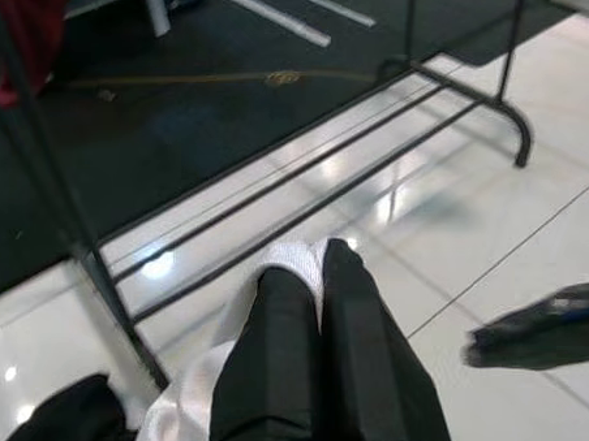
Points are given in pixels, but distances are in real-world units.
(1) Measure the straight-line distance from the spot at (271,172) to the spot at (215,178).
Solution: 14 centimeters.
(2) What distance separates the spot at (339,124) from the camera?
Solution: 142 centimeters.
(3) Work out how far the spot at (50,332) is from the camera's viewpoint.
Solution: 101 centimeters.
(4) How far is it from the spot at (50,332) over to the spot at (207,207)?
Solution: 42 centimeters.
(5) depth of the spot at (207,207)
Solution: 120 centimeters.
